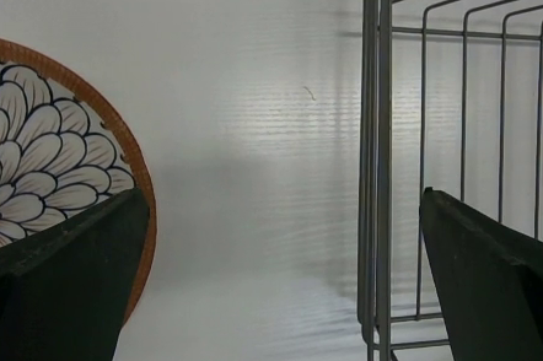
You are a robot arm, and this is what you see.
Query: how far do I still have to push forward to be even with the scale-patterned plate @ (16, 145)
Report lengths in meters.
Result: roughly 0.093 m
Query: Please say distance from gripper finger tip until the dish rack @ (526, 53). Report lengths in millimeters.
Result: roughly 280 mm
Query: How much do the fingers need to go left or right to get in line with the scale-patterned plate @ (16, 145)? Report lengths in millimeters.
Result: 156 mm to the left
